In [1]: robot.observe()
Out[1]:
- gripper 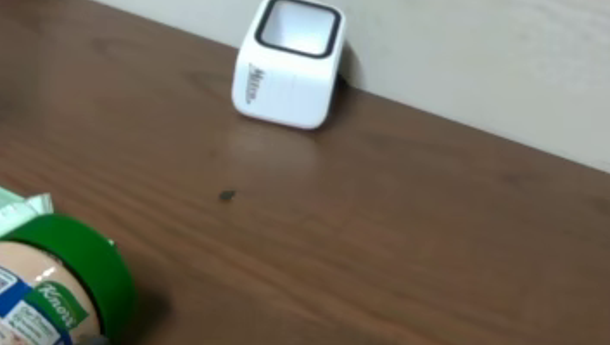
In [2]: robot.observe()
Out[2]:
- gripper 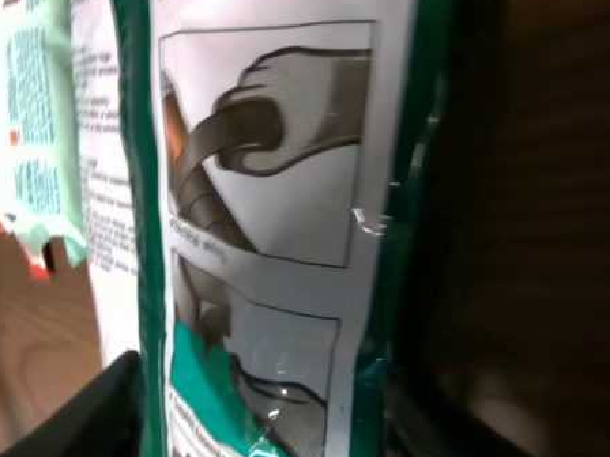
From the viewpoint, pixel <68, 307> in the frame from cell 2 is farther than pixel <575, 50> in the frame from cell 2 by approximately 14.4 cm.
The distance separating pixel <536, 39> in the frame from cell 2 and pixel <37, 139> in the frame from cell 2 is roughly 14.3 cm.
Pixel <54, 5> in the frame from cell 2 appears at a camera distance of 12.4 cm.
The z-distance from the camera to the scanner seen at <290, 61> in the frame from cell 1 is 48.2 cm.
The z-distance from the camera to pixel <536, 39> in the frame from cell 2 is 7.0 cm.
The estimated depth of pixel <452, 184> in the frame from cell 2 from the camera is 8.2 cm.
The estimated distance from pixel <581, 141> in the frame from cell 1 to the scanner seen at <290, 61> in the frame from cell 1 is 31.1 cm.
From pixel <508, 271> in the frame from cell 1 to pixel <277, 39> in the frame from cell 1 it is 28.7 cm.
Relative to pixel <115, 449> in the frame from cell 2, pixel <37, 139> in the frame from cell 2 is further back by 6.7 cm.
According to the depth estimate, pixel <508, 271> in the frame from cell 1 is 38.6 cm from the camera.
